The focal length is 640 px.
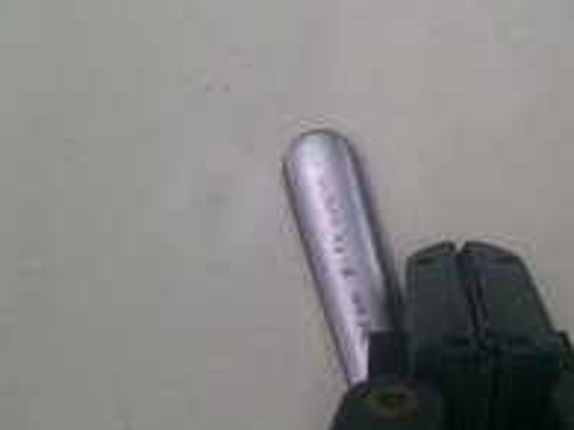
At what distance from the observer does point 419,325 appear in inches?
3.09

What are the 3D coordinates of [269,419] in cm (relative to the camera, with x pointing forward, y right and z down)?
(11.3, -0.3, 3.6)

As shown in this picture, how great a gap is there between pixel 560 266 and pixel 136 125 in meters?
0.083

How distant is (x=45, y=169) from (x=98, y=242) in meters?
0.018

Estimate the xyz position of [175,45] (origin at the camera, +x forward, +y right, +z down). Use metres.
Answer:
(0.130, -0.020, -0.032)

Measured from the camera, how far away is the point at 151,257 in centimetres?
12.4

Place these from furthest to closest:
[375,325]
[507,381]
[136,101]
[136,101]
[375,325]
[507,381]

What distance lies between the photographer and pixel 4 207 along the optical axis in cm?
13.2

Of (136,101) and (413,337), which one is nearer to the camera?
(413,337)

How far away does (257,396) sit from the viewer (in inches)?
4.50

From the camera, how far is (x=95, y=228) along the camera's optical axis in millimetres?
127

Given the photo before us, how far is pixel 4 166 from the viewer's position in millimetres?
134

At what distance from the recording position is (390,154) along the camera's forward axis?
116mm

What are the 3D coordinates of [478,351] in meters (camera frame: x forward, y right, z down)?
(0.072, 0.023, 0.016)

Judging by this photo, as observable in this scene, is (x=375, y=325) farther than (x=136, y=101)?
No

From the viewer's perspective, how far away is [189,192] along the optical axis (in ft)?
0.407

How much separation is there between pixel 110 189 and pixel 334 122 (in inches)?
1.73

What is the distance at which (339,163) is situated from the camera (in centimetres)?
11.7

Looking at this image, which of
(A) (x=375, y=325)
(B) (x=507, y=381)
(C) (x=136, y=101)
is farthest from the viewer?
(C) (x=136, y=101)

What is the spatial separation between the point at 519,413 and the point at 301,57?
78 millimetres

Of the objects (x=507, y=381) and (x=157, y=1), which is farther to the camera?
(x=157, y=1)

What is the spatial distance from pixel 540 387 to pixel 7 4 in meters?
0.124
